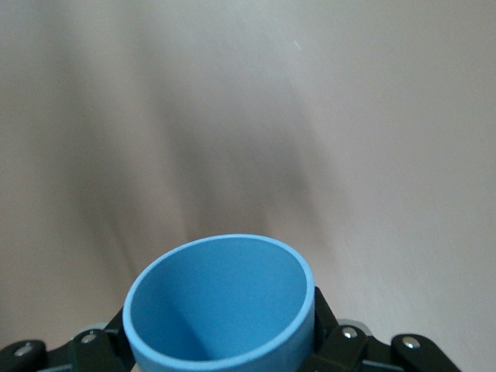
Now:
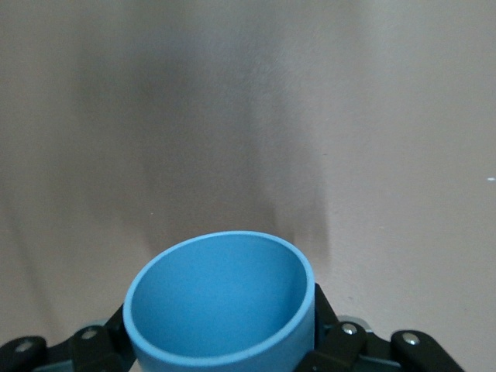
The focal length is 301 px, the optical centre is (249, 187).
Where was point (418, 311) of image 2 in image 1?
[269, 143]
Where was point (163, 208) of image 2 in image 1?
[106, 140]
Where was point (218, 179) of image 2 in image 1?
[130, 111]
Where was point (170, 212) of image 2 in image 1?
[110, 140]
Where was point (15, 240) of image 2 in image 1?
[37, 187]
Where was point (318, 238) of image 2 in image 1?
[194, 122]
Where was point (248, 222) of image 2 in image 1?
[153, 129]
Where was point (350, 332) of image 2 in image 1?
on the gripper
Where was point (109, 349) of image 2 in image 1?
on the gripper
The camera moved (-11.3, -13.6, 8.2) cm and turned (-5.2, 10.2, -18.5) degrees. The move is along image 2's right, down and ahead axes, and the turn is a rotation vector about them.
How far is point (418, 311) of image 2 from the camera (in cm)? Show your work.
In image 1: (269, 143)
Lens distortion: small
Corrected for the turn = (269, 143) rotated by (5.2, -10.2, 18.5) degrees = (234, 115)
Parallax in y = 115 − 311 = -196 px
Pixels from centre = 115 − 187 = -72 px
Depth = (focal length × move down − pixels from centre × move ahead) ÷ parallax = (301 × (-13.6) − (-72) × 8.2) ÷ (-196) = (-4093.6 − (-590.4)) ÷ (-196) = -3503.2 ÷ (-196) = 17.9 cm
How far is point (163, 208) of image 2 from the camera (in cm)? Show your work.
In image 1: (106, 140)
Lens distortion: small
Corrected for the turn = (106, 140) rotated by (5.2, -10.2, 18.5) degrees = (60, 47)
Parallax in y = 47 − 208 = -161 px
Pixels from centre = 47 − 187 = -140 px
Depth = (focal length × move down − pixels from centre × move ahead) ÷ parallax = (301 × (-13.6) − (-140) × 8.2) ÷ (-161) = (-4093.6 − (-1148)) ÷ (-161) = -2945.6 ÷ (-161) = 18.3 cm
